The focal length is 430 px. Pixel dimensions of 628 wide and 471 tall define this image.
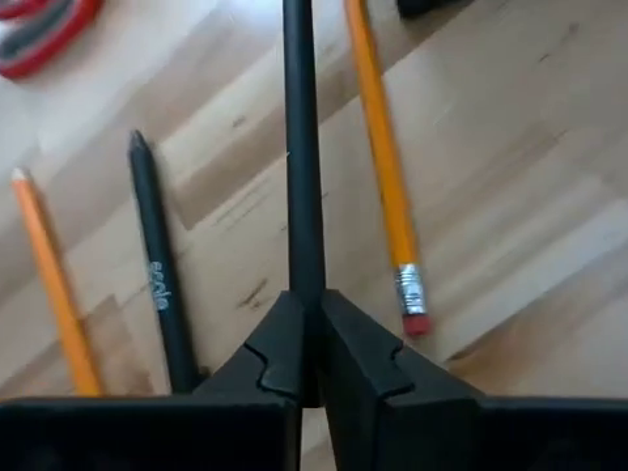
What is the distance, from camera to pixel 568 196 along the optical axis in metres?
0.126

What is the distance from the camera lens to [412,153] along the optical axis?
0.144 m

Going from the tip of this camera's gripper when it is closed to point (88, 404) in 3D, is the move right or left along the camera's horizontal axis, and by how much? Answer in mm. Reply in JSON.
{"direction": "left", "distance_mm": 19}

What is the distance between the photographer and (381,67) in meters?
0.156

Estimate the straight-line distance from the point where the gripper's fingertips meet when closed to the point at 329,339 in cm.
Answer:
2.3

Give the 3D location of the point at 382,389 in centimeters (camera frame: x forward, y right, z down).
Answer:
(6.2, 1.0, 2.2)

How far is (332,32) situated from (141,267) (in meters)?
0.119

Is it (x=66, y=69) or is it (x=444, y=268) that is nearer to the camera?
(x=444, y=268)

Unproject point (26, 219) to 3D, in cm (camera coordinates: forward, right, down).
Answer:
(18.6, -13.4, -0.8)

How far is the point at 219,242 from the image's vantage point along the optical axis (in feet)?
0.511

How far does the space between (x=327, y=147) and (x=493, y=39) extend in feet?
0.213

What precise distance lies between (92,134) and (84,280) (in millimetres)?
71

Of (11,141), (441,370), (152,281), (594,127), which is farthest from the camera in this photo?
(11,141)

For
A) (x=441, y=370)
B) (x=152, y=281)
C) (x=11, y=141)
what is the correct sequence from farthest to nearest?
(x=11, y=141) > (x=152, y=281) > (x=441, y=370)

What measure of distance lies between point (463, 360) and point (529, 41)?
0.104 m

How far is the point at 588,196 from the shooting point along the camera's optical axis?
0.125 m

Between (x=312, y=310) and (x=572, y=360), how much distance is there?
0.073 metres

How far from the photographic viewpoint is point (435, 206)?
0.137 m

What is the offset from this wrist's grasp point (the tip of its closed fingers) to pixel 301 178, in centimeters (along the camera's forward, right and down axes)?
(0.6, -0.4, -3.5)

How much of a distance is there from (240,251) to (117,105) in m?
0.102

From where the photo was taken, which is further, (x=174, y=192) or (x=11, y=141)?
(x=11, y=141)

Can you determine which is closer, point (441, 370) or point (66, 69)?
point (441, 370)

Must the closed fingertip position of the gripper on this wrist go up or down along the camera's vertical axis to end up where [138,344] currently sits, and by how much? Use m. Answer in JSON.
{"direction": "down", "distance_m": 0.021}

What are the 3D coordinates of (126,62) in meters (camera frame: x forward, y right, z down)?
(0.199, -0.091, -0.084)

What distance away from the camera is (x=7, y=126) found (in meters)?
0.214

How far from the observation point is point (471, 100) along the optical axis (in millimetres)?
143

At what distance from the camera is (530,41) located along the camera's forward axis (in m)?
0.142
